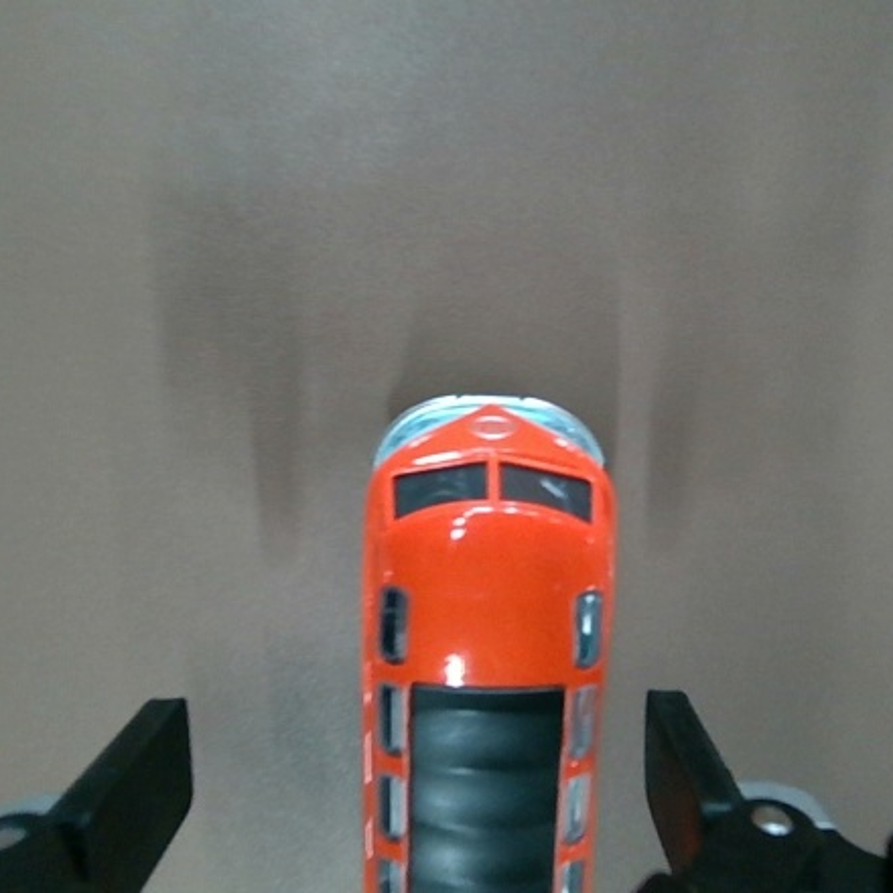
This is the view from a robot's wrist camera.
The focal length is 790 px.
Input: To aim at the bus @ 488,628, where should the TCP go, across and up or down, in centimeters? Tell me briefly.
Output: The move is 1.3 centimeters to the right and 2.8 centimeters up.
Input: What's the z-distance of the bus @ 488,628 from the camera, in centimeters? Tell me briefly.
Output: Approximately 13.4 centimeters.
